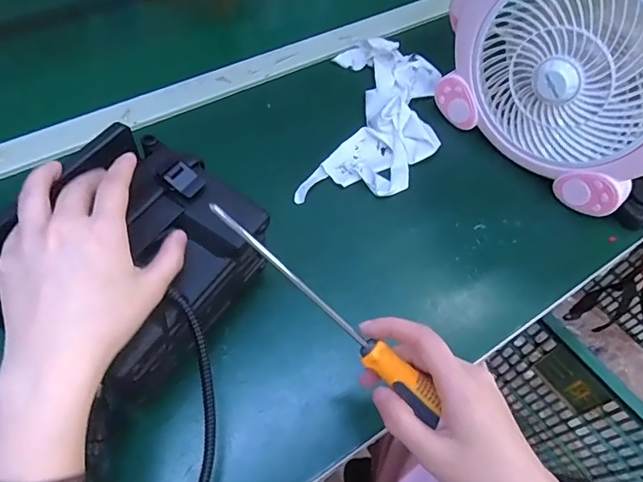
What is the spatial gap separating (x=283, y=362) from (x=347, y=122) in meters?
0.295

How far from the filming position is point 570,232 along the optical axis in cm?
52.0

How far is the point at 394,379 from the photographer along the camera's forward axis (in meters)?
0.329

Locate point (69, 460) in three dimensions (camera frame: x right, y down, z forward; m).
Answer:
(-0.135, 0.118, 0.261)

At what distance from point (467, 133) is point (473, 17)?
0.122m

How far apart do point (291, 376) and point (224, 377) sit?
0.056 meters

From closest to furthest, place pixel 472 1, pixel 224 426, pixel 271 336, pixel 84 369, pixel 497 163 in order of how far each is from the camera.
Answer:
pixel 84 369 → pixel 224 426 → pixel 271 336 → pixel 472 1 → pixel 497 163

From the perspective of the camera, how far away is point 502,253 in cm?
49.5

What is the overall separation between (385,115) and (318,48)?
0.515ft

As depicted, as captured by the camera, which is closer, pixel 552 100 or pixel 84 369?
pixel 84 369

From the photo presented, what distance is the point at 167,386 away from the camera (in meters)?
0.387

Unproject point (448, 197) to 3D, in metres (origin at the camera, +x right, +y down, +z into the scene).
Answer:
(0.136, -0.047, 0.521)

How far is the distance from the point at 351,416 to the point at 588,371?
551 mm

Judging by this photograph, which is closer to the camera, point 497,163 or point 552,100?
point 552,100

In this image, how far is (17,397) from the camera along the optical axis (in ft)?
0.832

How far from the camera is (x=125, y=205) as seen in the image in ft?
1.037

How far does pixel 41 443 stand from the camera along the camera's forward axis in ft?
0.814

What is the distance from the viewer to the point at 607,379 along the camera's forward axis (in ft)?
2.455

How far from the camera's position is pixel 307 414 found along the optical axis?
0.396m

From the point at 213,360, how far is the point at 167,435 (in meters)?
0.067

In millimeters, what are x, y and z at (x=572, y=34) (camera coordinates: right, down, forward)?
(222, -183, 430)

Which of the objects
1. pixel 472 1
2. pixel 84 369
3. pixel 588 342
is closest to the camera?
pixel 84 369

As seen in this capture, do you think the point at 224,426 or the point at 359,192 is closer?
the point at 224,426
